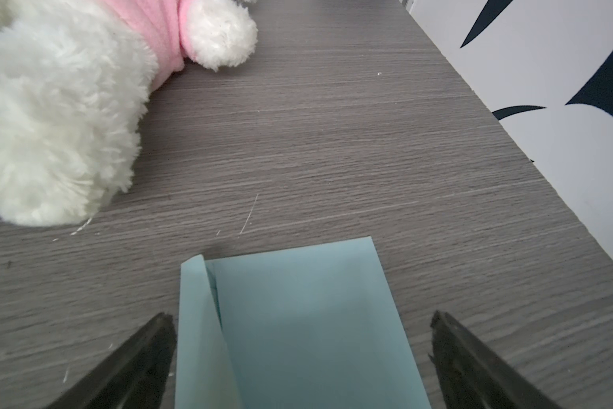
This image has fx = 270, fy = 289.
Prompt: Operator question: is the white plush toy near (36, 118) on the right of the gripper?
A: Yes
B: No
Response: B

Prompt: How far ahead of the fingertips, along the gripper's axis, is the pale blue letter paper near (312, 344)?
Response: 0.017 metres.

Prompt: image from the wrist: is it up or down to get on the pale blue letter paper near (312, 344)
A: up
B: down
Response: B

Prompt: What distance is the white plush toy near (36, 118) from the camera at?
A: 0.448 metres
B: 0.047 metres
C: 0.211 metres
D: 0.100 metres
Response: D

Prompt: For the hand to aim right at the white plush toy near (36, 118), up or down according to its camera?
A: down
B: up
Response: B

